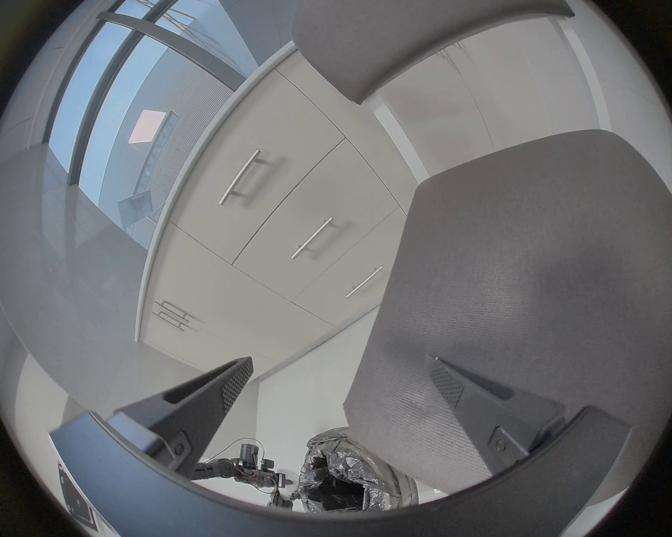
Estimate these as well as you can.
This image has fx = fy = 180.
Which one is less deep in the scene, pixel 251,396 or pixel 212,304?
Pixel 212,304.
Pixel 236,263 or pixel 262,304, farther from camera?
Pixel 262,304.
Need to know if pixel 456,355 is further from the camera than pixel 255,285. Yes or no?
No.
